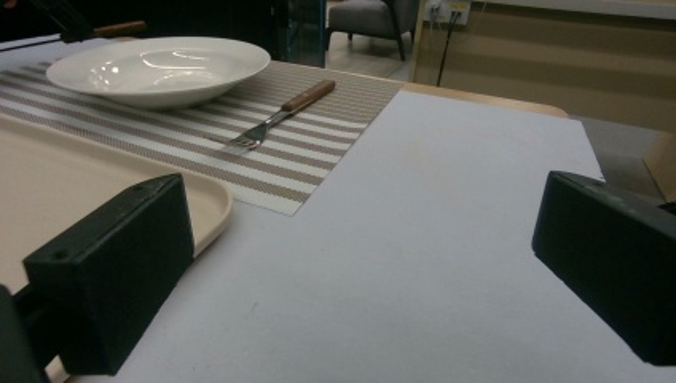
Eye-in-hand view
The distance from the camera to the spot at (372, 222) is 22 centimeters.
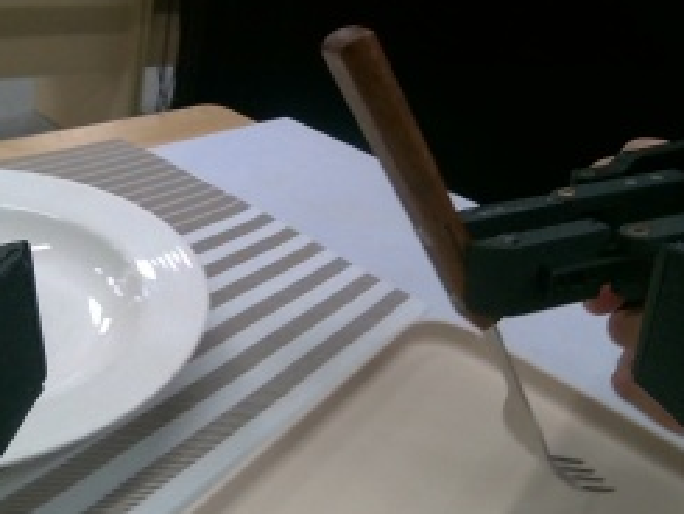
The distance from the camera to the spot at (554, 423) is 33 centimeters.
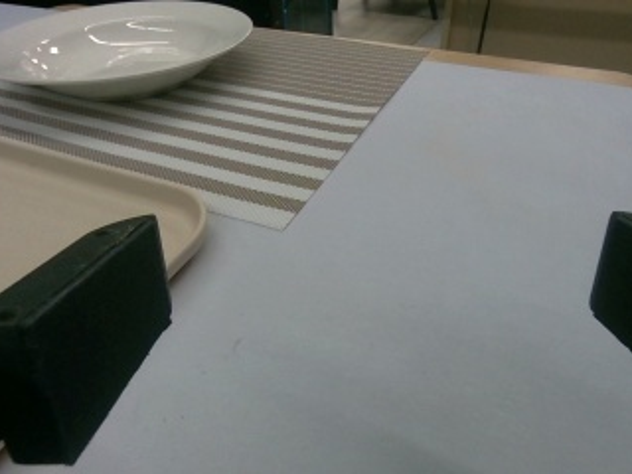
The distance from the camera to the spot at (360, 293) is 18 centimeters.
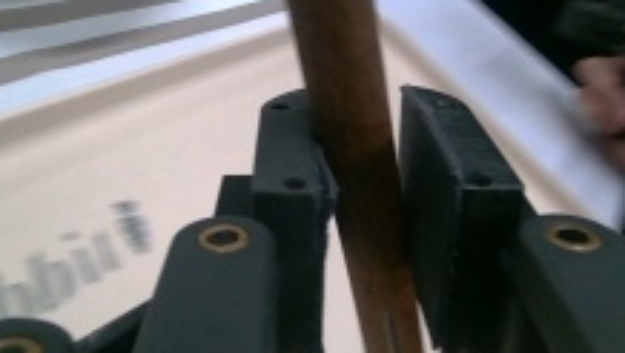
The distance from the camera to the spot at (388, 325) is 11 centimeters.
